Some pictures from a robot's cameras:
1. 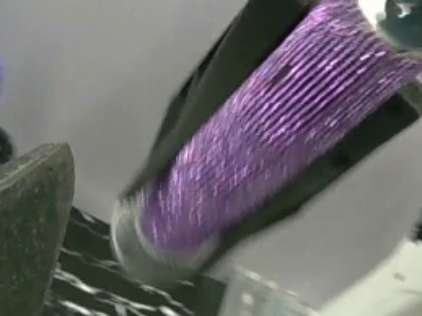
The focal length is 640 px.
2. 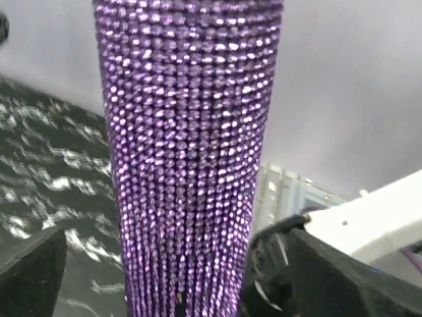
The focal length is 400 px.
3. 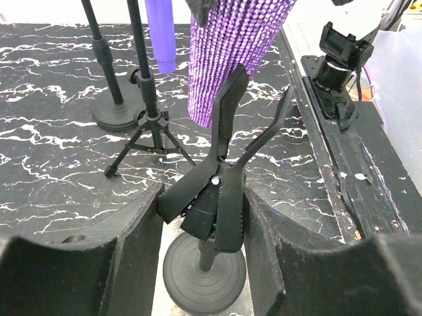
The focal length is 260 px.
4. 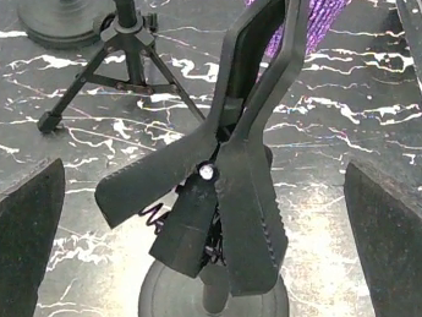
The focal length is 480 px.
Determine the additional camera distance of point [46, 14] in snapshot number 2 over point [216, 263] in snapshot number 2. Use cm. Relative to point [216, 263] in snapshot number 2, point [46, 14] in snapshot number 2 is further back by 53.4 cm.
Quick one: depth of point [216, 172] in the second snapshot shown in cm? Seen from the camera, point [216, 172] in the second snapshot shown lies at a depth of 9.0 cm.
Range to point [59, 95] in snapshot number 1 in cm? Along the camera's viewing axis, point [59, 95] in snapshot number 1 is 86.7 cm out.
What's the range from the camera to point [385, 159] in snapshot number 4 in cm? Along the camera's viewing axis, point [385, 159] in snapshot number 4 is 42.6 cm out.
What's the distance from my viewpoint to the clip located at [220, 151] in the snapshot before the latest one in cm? The camera is separated from the clip located at [220, 151] in the snapshot before the latest one by 12.3 cm.
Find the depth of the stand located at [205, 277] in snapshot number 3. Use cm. The scene depth at the stand located at [205, 277] in snapshot number 3 is 33.9 cm.
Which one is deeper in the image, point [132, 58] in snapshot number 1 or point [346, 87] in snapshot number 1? Looking at point [346, 87] in snapshot number 1 and point [132, 58] in snapshot number 1, the one further back is point [132, 58] in snapshot number 1.
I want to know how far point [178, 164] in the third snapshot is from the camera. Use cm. Seen from the camera, point [178, 164] in the third snapshot lies at a depth of 43.5 cm.
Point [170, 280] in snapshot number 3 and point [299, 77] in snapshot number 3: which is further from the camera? Measured from the camera, the farther of point [170, 280] in snapshot number 3 and point [299, 77] in snapshot number 3 is point [299, 77] in snapshot number 3.
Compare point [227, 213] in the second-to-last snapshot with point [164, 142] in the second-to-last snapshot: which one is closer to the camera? Of point [227, 213] in the second-to-last snapshot and point [164, 142] in the second-to-last snapshot, the camera is closer to point [227, 213] in the second-to-last snapshot.
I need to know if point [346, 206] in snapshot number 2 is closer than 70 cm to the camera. yes
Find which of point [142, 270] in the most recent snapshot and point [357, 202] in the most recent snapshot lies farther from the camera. Of point [142, 270] in the most recent snapshot and point [357, 202] in the most recent snapshot, the camera is farther from point [142, 270] in the most recent snapshot.
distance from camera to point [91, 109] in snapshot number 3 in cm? The camera is separated from point [91, 109] in snapshot number 3 by 48.1 cm.
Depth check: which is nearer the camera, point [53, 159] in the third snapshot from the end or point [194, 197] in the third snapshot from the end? From the camera's viewpoint, the closer of point [53, 159] in the third snapshot from the end and point [194, 197] in the third snapshot from the end is point [194, 197] in the third snapshot from the end.
